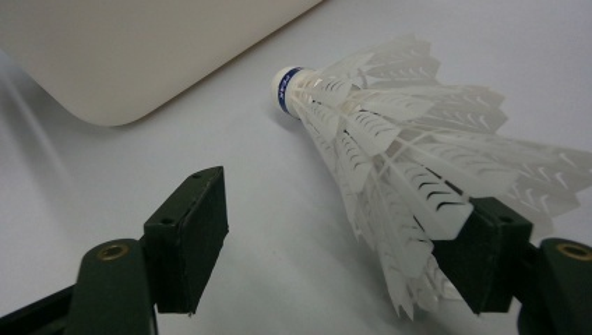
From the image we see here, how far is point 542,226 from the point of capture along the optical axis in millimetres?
99

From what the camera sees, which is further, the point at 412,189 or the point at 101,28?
the point at 101,28

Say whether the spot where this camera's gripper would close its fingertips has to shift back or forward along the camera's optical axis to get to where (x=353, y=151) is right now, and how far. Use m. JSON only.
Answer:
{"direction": "back", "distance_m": 0.025}

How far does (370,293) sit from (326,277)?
1.7 centimetres

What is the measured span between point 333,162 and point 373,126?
18 mm

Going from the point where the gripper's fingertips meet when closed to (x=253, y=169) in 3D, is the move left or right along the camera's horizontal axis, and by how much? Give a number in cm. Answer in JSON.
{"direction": "left", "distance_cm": 3.0}

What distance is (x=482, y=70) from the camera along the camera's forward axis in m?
0.169

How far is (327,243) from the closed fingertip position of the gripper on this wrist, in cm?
2.7

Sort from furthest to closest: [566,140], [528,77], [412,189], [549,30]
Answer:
[549,30]
[528,77]
[566,140]
[412,189]

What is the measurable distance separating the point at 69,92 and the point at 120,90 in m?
0.025

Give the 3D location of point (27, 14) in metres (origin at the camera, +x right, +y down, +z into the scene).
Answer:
(-0.112, -0.064, 0.127)

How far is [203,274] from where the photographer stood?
7.8 cm

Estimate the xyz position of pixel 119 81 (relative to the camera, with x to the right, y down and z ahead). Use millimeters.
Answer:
(-96, -47, 164)

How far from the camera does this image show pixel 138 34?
156 millimetres

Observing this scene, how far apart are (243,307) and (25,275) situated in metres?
0.106

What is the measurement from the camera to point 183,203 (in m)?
0.075

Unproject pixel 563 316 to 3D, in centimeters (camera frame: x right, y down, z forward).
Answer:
(4.4, 2.5, 5.0)

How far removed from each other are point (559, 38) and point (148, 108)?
24.6 centimetres

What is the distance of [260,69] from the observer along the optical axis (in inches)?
8.07

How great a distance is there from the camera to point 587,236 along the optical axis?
109 millimetres

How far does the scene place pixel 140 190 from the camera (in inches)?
6.16

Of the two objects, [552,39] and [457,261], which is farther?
[552,39]

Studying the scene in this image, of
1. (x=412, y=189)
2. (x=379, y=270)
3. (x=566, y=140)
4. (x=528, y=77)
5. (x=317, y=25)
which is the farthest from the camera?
(x=317, y=25)

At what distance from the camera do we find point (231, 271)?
12.3 centimetres

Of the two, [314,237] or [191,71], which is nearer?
[314,237]

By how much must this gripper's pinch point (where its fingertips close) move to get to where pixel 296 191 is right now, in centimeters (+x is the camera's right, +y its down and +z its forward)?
(-0.8, 0.5, 2.8)

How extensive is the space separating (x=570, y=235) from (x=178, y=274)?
13.4 cm
